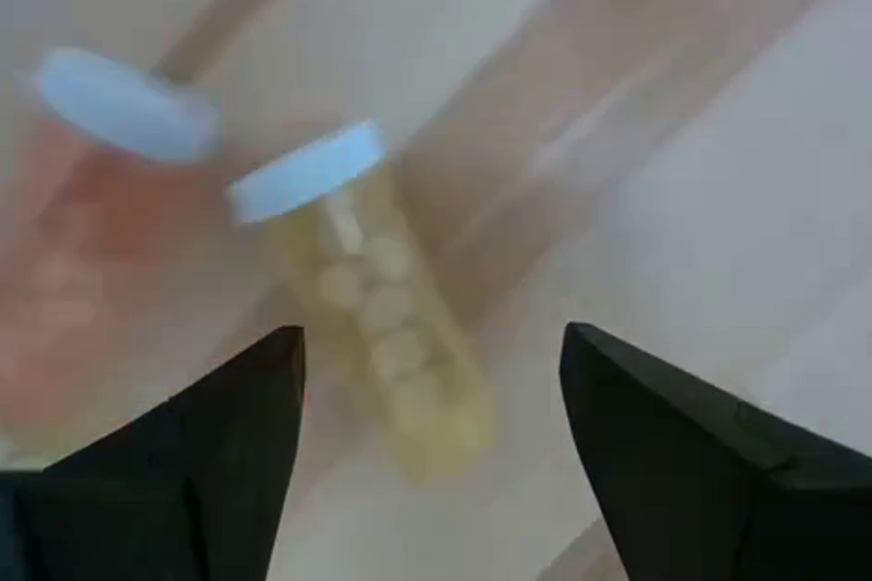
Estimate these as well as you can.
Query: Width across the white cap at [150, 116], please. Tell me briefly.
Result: The physical width of the white cap at [150, 116] comes out to 1.5 cm.
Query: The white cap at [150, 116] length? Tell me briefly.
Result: Physically, the white cap at [150, 116] is about 3.4 cm in length.
